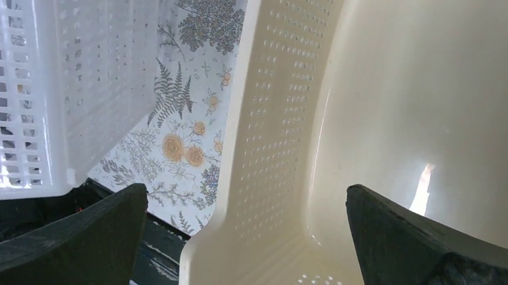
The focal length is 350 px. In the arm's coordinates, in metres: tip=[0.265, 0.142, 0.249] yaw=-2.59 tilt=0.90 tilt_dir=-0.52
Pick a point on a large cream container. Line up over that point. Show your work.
Large cream container: at (469, 92)
Going straight down, the gripper lands at: (374, 139)
Error right in the image ≈ 0.081 m
Error up in the image ≈ 0.045 m
Image right, in the arm's axes = (cos(yaw), sin(yaw)) = (cos(-2.59), sin(-2.59)) = (-0.852, -0.524)
Image up, in the arm's axes = (-sin(yaw), cos(yaw)) = (0.524, -0.852)
Move = error right · image right + error up · image up = 0.081 · (-0.852, -0.524) + 0.045 · (0.524, -0.852) = (-0.045, -0.081) m
Target = tip + move = (0.265, 0.142) + (-0.045, -0.081) = (0.220, 0.061) m
Distance to move = √((-0.045)² + (-0.081)²) = 0.093 m
Lined up before moving (within 0.02 m)? 0.093 ≥ 0.02, so no
